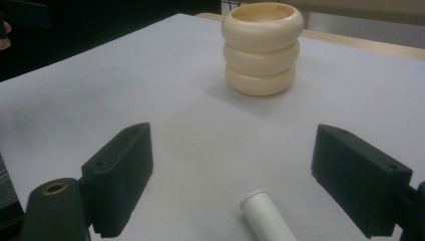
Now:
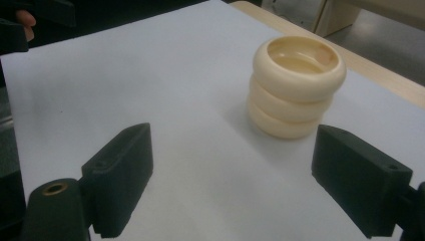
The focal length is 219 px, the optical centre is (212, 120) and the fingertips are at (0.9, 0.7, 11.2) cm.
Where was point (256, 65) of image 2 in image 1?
[225, 32]
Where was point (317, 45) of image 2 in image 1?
[274, 8]
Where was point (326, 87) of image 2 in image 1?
[289, 31]
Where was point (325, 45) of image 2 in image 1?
[281, 5]
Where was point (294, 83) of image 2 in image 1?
[260, 33]
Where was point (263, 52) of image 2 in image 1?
[228, 18]
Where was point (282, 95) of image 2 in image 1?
[254, 49]
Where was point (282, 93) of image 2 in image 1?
[253, 47]
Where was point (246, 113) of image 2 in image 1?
[227, 86]
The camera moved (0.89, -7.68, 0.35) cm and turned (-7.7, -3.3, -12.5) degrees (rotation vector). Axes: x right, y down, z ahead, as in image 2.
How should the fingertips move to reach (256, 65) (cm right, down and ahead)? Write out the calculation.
Match in image 1: (225, 32)
Lens distortion: small
Without the rotation = (225, 32) rotated by (7.7, 3.3, 12.5) degrees = (262, 2)
Shift in y = 2 - 65 = -63 px
Pixels from centre = 2 - 120 = -118 px
Depth = (focal length · move down - pixels from centre · move ahead) / shift = (219 · (-7.68) - (-118) · 0.35) / (-63) = (-1681.92 - (-41.3)) / (-63) = -1640.62 / (-63) = 26.0 cm
Right of the camera = (x - centre x) · depth / focal length = (256 - 212) · 26.0 / 219 = 5.2 cm
Down from the camera = (y - centre y) · depth / focal length = (65 - 120) · 26.0 / 219 = -6.5 cm
Offset = (right, down, depth) - fingertips = (5.2, -6.5, 26.0) - (0.9, 0.7, 11.2) = (4.3, -7.2, 14.8) cm
Between the fingers? no
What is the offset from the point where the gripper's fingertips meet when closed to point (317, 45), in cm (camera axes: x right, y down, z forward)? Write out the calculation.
Match in image 1: (274, 8)
Lens distortion: small
Without the rotation = (274, 8) rotated by (7.7, 3.3, 12.5) degrees = (322, -15)
Shift in y = -15 - 45 = -60 px
Pixels from centre = -15 - 120 = -135 px
Depth = (focal length · move down - pixels from centre · move ahead) / shift = (219 · (-7.68) - (-135) · 0.35) / (-60) = (-1681.92 - (-47.25)) / (-60) = -1634.67 / (-60) = 27.2 cm
Right of the camera ≈ 13.2 cm
Down from the camera ≈ -9.4 cm
Offset = (right, down, depth) - fingertips = (13.2, -9.4, 27.2) - (0.9, 0.7, 11.2) = (12.3, -10.1, 16.0) cm
Between the fingers? no
